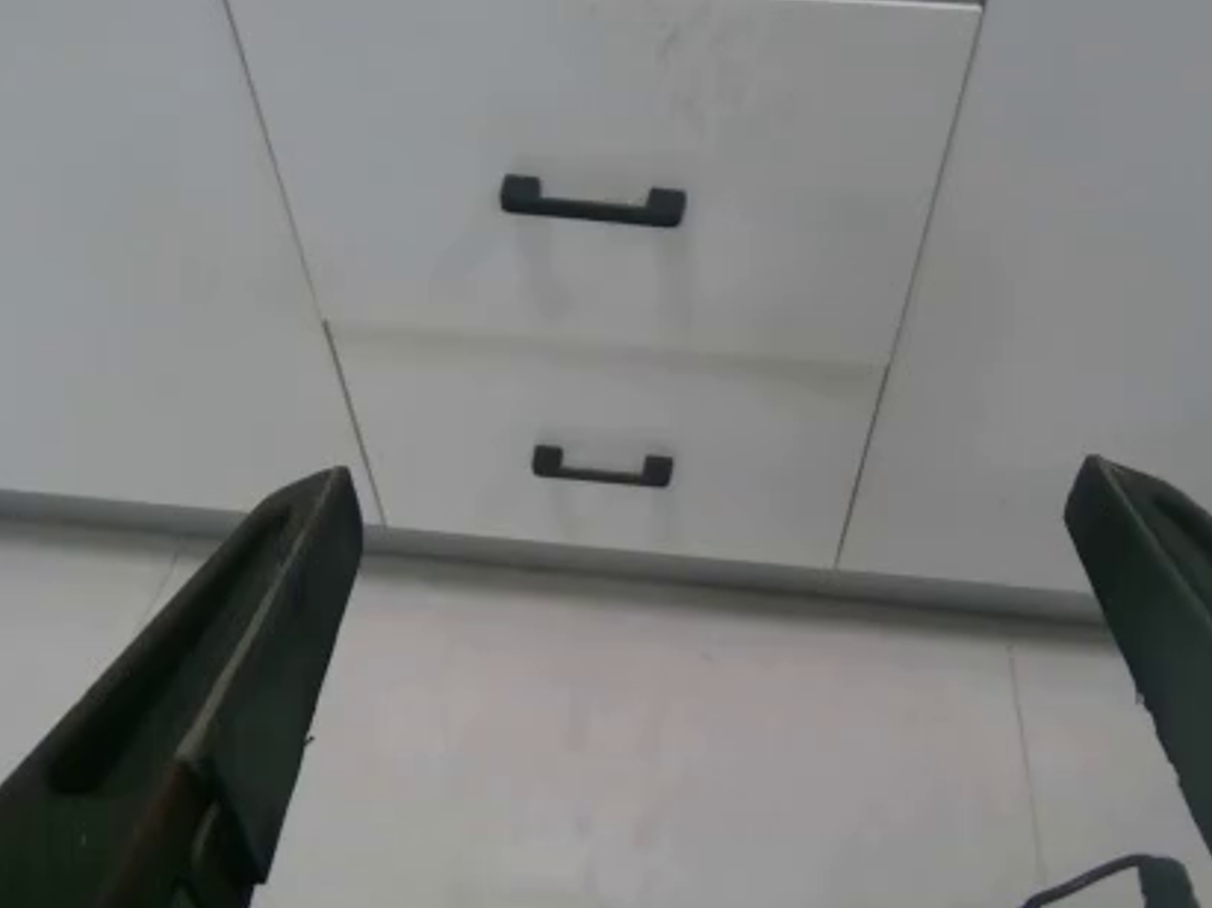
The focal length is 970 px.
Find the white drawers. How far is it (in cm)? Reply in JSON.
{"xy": [744, 266], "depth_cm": 56.9}
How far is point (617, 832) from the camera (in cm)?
73.0
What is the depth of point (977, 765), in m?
0.774
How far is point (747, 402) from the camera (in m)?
0.648
